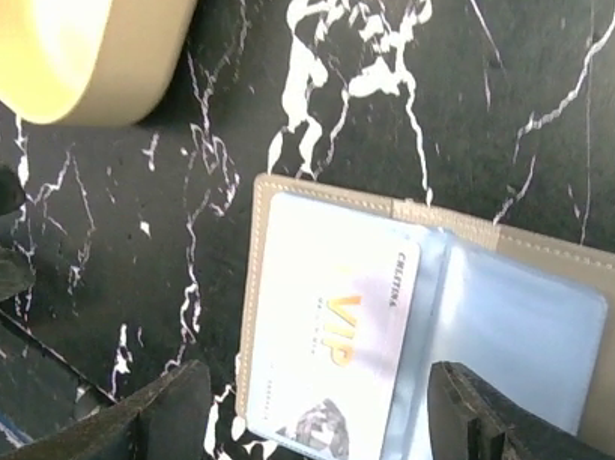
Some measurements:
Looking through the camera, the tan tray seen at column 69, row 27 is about 26.5 centimetres away.
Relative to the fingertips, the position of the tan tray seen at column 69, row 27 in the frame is higher.
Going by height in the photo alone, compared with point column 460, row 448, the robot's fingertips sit higher.
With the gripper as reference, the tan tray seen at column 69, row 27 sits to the left.
